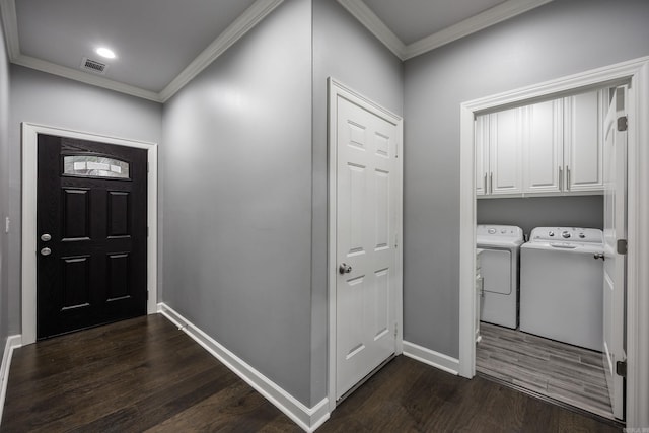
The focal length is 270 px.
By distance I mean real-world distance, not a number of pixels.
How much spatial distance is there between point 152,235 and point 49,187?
3.42 feet

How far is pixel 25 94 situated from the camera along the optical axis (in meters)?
2.59

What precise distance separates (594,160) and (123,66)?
473cm

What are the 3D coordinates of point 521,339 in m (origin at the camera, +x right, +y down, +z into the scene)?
(1.96, 1.22, 2.70)

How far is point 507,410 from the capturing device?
1.73 m

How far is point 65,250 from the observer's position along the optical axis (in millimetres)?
2789

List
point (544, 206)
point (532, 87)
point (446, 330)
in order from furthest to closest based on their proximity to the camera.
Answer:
1. point (544, 206)
2. point (446, 330)
3. point (532, 87)

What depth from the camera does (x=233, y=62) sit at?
7.25 ft

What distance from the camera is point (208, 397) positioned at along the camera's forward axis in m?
1.88

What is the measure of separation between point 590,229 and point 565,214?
274mm

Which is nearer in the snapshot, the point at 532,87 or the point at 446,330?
the point at 532,87

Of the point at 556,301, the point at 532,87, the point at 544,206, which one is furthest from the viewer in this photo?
the point at 544,206

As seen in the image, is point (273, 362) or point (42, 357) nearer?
point (273, 362)

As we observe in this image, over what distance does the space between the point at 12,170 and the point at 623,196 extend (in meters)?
4.72

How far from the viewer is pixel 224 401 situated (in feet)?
6.04

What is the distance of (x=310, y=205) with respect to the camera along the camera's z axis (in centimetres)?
160

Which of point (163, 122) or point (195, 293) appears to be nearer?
point (195, 293)

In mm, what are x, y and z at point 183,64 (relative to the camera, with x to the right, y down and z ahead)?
(-1404, -1510, 2695)

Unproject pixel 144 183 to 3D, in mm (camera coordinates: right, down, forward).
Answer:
(-2186, -406, 3297)

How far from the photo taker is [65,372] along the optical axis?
84.5 inches

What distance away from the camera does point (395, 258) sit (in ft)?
7.70

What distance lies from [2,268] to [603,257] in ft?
16.2

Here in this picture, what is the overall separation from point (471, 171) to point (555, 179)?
4.99ft
